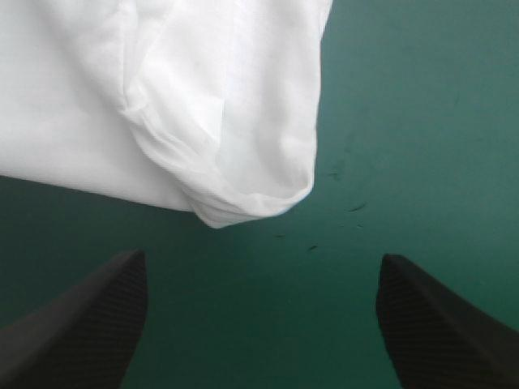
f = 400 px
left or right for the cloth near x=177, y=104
left
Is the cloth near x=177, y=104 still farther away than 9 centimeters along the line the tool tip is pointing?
no
